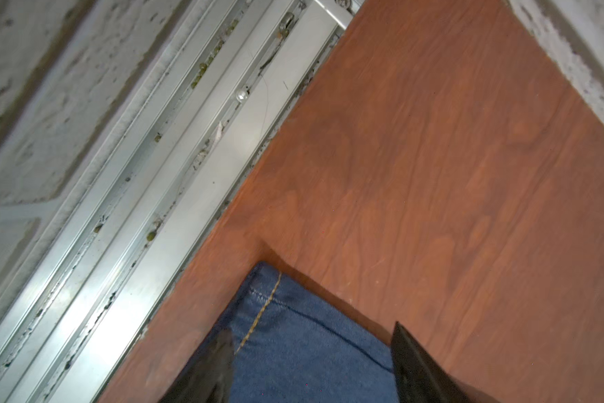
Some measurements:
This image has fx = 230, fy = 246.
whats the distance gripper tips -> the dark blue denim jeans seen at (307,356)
6.7 centimeters
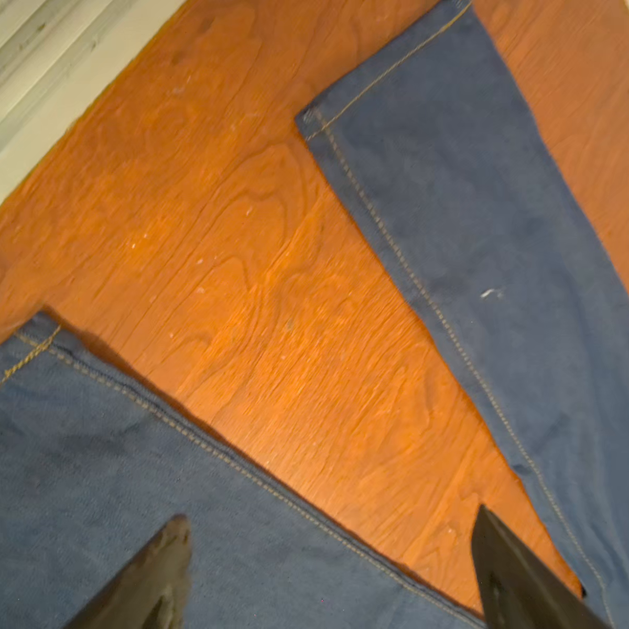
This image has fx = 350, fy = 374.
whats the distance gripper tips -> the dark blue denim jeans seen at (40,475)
19.1 centimeters
